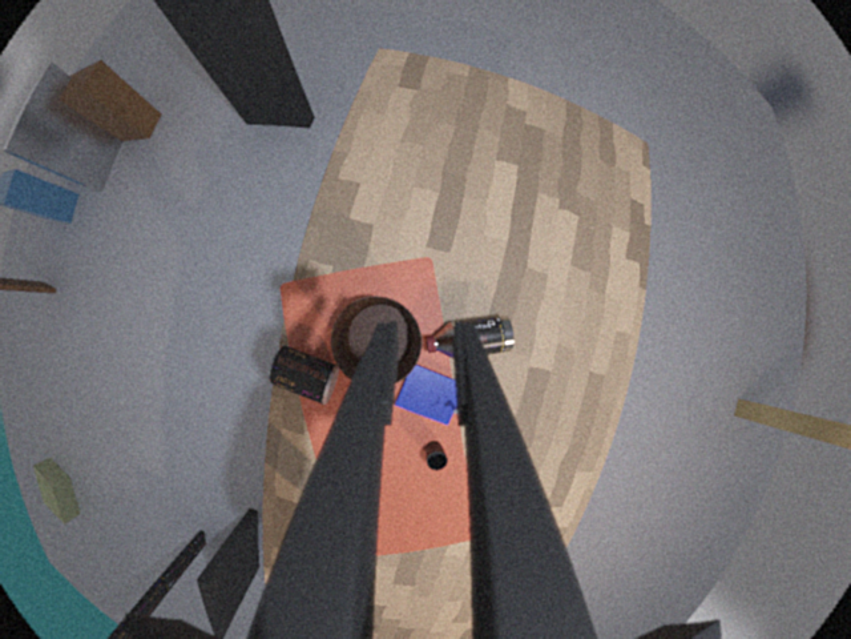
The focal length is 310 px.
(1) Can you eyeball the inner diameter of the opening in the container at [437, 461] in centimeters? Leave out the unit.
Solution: 3.4
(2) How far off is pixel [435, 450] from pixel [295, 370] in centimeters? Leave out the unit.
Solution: 27.5
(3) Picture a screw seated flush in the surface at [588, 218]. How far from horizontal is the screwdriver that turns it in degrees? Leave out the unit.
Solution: 90
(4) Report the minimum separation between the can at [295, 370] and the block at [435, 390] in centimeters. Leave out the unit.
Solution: 11.5
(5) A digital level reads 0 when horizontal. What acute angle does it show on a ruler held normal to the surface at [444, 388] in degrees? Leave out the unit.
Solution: 89
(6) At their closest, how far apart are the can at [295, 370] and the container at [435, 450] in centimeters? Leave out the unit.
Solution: 19.8
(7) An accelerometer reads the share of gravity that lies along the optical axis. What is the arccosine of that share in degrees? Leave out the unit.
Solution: 5
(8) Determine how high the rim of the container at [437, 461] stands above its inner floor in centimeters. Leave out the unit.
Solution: 5.6
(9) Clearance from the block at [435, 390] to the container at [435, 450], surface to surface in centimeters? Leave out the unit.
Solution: 4.1
